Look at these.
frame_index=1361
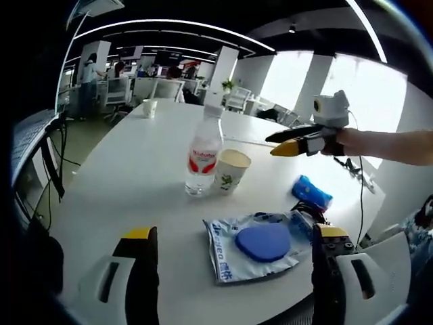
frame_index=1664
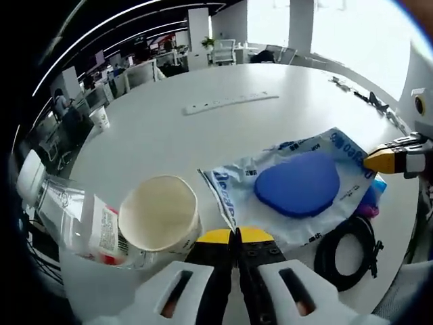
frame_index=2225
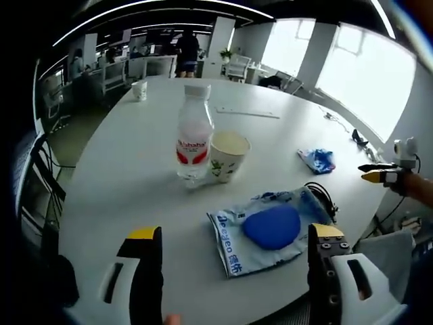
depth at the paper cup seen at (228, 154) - 22.5cm.
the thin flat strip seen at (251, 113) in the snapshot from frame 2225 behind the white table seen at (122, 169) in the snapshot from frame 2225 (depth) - 31.4cm.
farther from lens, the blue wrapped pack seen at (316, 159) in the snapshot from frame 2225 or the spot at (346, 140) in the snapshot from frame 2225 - The spot at (346, 140) in the snapshot from frame 2225.
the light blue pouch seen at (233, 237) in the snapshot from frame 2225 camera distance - 20.0cm.
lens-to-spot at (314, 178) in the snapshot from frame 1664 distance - 14.0cm.
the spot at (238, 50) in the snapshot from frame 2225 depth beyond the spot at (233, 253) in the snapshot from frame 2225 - 369.8cm.
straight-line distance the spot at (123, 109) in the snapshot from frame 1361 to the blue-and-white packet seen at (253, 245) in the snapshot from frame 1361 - 304.4cm.
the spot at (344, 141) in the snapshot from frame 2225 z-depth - 69.0cm.
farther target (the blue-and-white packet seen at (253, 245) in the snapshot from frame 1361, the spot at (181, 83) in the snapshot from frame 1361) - The spot at (181, 83) in the snapshot from frame 1361.
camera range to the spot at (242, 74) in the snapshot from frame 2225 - 276.2cm.
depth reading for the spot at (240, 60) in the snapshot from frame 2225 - 251.2cm.
